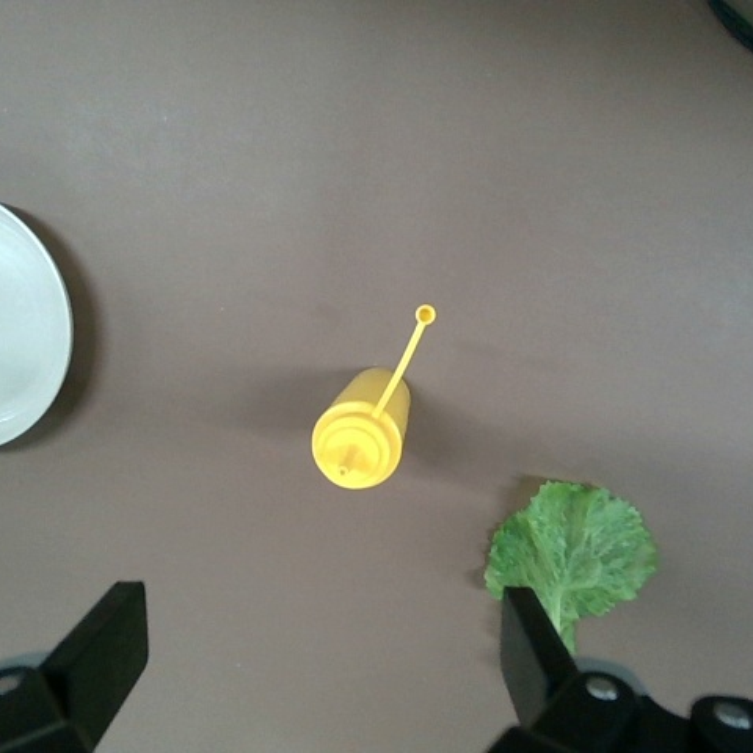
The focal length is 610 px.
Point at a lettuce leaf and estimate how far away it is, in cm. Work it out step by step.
Position in the image: (571, 552)
Edge pixels: (520, 508), (615, 603)
Size in the image = sqrt((615 - 520)^2 + (603 - 508)^2) = 134 px
True size ≈ 10.1 cm
Distance from the camera = focal length * true size / size in the image = 610 * 10.1 / 134 = 46.0 cm
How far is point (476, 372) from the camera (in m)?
0.445
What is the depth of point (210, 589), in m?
0.492
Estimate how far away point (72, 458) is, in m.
0.486
